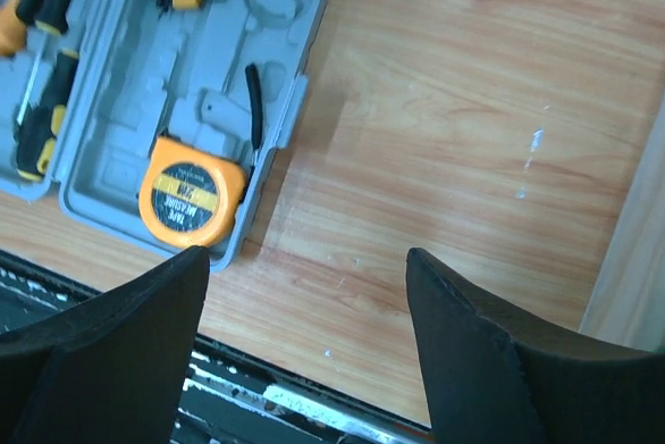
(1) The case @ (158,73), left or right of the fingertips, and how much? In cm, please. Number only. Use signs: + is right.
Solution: -9.9
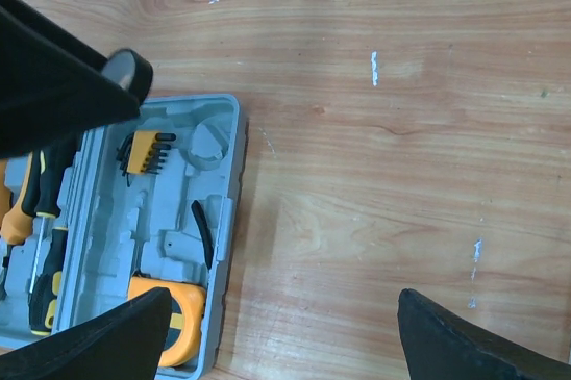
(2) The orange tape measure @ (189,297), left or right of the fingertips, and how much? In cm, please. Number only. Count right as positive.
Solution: -6.7
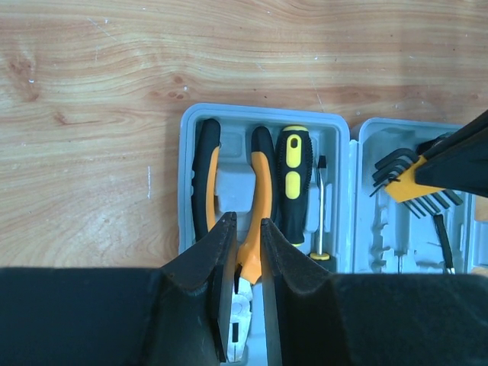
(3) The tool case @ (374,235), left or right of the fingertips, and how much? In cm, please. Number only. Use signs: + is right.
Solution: +10.4
